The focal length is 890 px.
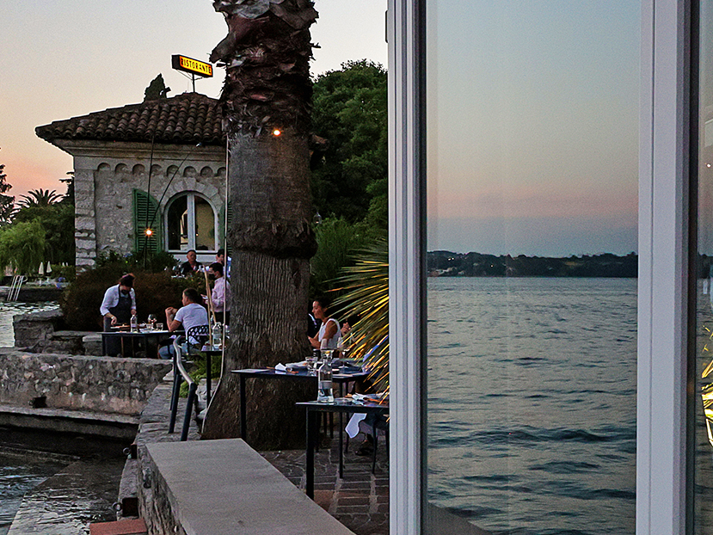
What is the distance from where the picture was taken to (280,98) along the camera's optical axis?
22.8 feet

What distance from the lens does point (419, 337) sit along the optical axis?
2313 millimetres

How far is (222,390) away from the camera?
7.04m

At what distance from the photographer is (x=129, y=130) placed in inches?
872

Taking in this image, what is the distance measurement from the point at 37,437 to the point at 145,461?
33.3 feet

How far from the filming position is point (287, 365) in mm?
6646

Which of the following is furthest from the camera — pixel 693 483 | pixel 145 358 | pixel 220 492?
pixel 145 358

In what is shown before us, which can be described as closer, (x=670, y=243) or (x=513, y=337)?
(x=670, y=243)

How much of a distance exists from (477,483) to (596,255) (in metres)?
0.70

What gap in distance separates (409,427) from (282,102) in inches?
196

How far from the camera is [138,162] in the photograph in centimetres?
2254

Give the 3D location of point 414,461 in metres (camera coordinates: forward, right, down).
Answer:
(2.30, 0.15, 0.50)

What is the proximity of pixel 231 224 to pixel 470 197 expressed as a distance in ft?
16.8

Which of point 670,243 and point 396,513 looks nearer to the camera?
point 670,243

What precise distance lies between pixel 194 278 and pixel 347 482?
12091 millimetres

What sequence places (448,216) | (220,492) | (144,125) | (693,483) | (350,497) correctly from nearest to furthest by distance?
(693,483)
(448,216)
(220,492)
(350,497)
(144,125)

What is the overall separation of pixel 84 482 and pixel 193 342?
6.86 feet

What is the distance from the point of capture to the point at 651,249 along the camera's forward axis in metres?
1.40

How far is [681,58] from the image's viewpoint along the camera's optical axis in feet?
4.40

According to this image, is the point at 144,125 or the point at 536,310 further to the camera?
the point at 144,125

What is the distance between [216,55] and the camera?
23.5 ft

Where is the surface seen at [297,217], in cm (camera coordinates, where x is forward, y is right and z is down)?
(699, -46, -39)

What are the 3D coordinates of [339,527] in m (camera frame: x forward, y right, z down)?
(3.12, -0.06, 0.91)
